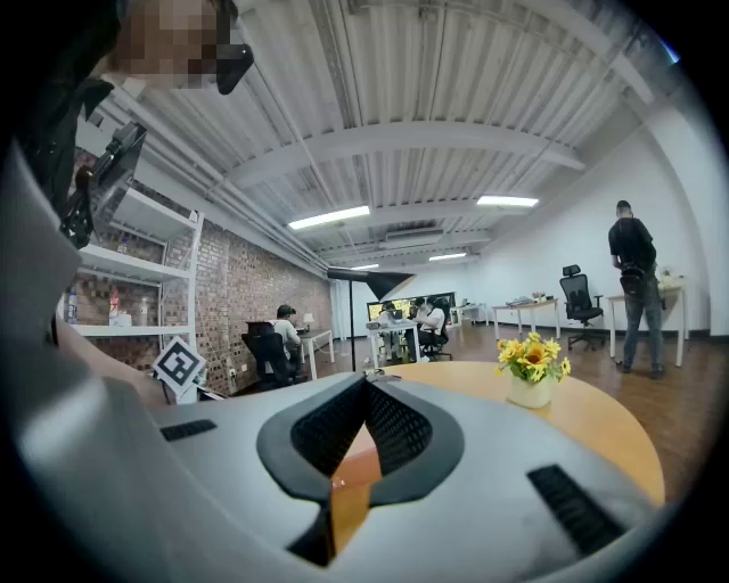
Along the viewing direction, how far away is the point at column 223, row 248?
2.01 meters

Tell me the distance between the point at column 481, row 297 and the point at column 436, row 241.
2.36 meters

Guess how far the point at column 505, row 186 is from the lens.
2.25 meters

Distance of the point at column 223, row 248 relative to the point at column 500, row 382?
3.08 meters

What's the camera's distance to the point at column 373, row 169?
2.07 meters

Which of these is closer to the viewer: the point at column 500, row 382 or the point at column 481, row 297?
the point at column 500, row 382

